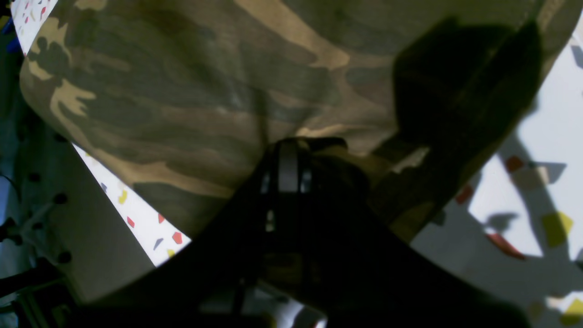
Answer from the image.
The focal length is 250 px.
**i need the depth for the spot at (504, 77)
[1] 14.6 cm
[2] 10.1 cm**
[2] 10.1 cm

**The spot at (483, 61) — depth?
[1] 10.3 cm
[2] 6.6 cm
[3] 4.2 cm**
[1] 10.3 cm

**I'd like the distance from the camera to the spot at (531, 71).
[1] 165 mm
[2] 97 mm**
[2] 97 mm

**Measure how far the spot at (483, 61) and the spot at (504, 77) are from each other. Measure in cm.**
1.0 cm

